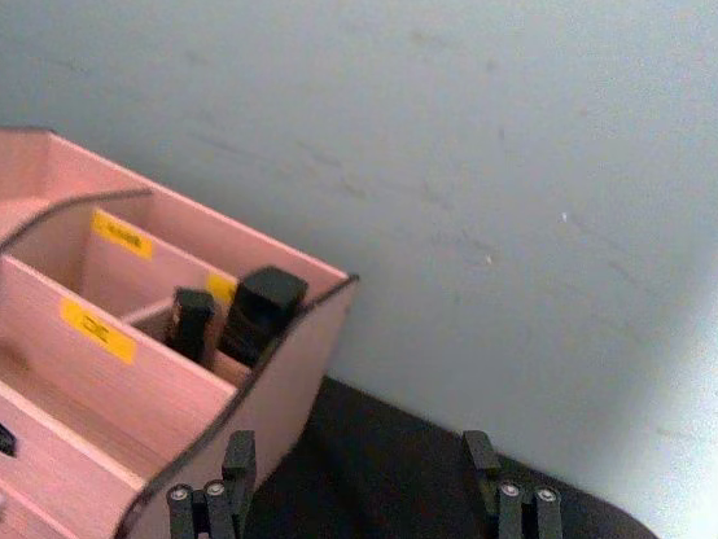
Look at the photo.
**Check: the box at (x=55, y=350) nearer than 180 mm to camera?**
nope

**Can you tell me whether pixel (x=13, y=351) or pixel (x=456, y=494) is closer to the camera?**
pixel (x=13, y=351)

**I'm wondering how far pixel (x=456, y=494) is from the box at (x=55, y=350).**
293 mm

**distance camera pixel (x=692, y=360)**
394 mm

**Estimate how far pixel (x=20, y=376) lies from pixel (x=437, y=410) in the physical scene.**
326 mm

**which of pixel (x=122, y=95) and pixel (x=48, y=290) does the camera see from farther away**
pixel (x=122, y=95)

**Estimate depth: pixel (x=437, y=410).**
459 mm

